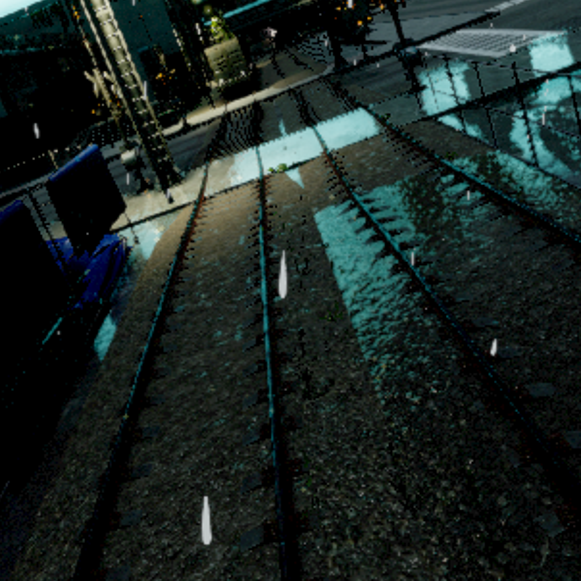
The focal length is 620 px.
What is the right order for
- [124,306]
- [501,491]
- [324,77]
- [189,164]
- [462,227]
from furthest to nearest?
[324,77] → [189,164] → [124,306] → [462,227] → [501,491]

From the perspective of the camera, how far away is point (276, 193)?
17.1m

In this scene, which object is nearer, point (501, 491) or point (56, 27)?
point (501, 491)

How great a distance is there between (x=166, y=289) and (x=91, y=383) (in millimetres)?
2581

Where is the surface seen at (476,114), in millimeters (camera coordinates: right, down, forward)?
(5309, -5131, 17934)

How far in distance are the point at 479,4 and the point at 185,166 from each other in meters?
31.4

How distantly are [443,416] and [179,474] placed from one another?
3.05 m

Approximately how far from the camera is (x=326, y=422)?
739 cm

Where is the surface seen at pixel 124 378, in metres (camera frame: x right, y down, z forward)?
(-2.72, 1.40, 10.00)

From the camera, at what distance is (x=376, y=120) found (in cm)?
2105

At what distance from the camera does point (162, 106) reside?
48.9 meters

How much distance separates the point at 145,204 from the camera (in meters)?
21.6

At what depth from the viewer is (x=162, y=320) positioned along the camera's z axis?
11377 mm

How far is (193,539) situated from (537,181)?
29.3 feet

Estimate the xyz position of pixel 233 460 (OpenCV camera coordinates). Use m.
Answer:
(-0.68, 1.92, 7.28)

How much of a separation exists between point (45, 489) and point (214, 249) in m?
7.27

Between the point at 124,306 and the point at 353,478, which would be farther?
the point at 124,306

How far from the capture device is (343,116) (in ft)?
77.8

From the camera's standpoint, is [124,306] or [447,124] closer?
[124,306]

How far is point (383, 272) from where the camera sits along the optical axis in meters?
10.4

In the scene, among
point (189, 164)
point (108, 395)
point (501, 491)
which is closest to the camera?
point (501, 491)

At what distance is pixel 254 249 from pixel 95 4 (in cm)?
1281

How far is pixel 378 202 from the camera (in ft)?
44.0
